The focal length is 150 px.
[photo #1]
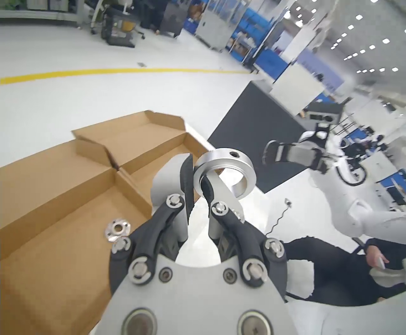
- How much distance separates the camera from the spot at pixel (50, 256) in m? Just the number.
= 0.28
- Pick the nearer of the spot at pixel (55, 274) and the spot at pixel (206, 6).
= spot at pixel (55, 274)
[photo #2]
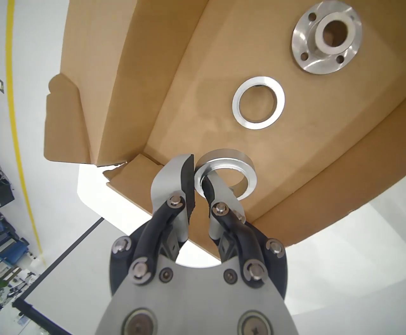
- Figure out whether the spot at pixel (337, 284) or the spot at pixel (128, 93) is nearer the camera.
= spot at pixel (128, 93)
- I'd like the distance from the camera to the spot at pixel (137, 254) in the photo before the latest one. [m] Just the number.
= 0.06
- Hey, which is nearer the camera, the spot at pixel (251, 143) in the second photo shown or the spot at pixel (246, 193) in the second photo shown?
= spot at pixel (246, 193) in the second photo shown
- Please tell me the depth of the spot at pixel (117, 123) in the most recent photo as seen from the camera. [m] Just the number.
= 0.16
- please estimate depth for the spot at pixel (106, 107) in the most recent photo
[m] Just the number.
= 0.15
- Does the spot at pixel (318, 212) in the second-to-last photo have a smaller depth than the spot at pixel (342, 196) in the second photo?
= No
